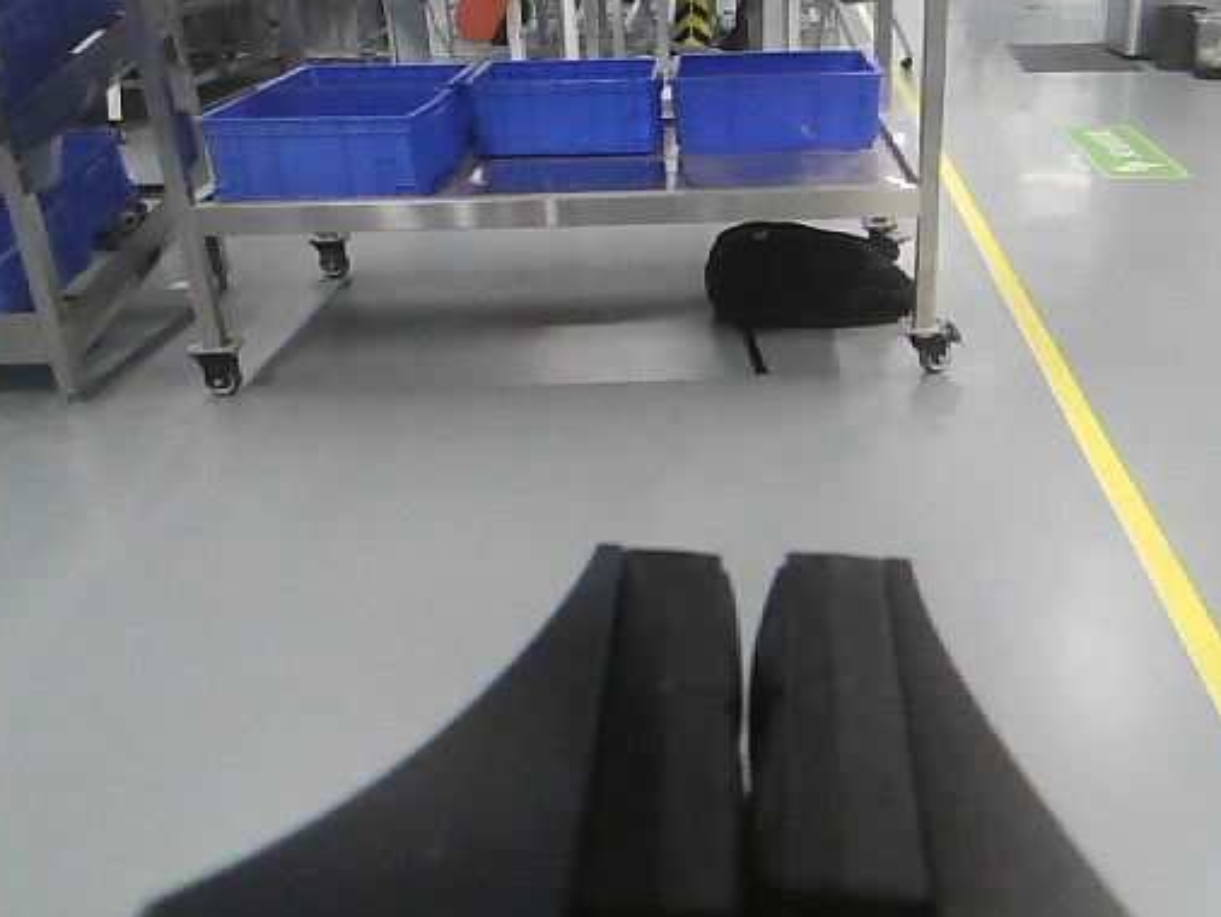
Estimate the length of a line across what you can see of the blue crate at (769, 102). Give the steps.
True span ≈ 43.4 cm
Edges: (676, 104), (879, 100)
Span in pixels = sqrt((879 - 676)^2 + (104 - 100)^2) = 203 px
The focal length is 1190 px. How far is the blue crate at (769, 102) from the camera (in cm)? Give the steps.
Depth = focal length * true span / span in pixels = 1190 * 43.4 / 203 = 254.4 cm
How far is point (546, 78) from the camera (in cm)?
278.0
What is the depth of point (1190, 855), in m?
1.275
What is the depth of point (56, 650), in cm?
163.3
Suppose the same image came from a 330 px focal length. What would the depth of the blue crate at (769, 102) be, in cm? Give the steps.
Depth = focal length * true span / span in pixels = 330 * 43.4 / 203 = 70.6 cm
